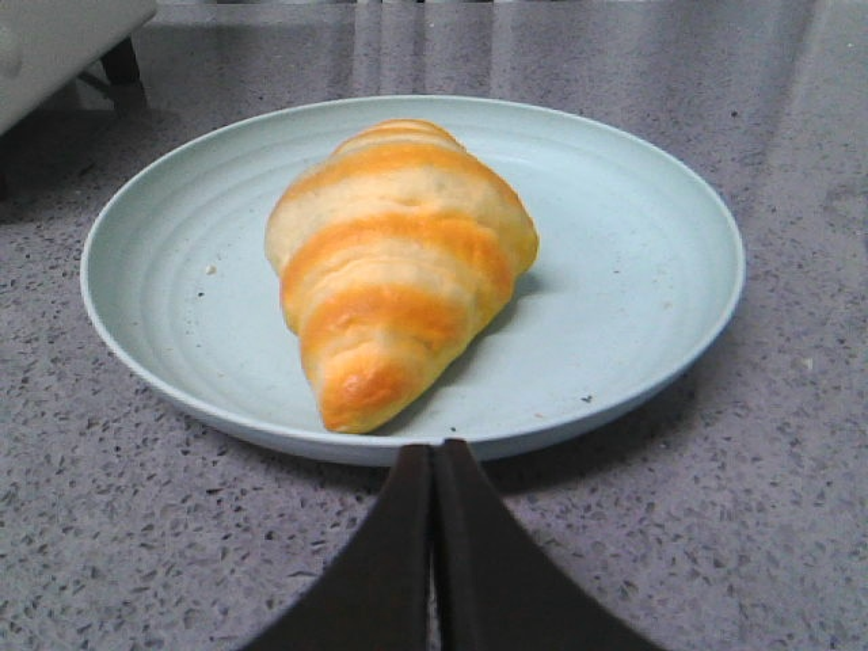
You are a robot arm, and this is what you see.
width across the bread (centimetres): 7.7
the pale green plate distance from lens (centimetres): 21.5
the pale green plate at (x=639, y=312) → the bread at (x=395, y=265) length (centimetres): 8.6
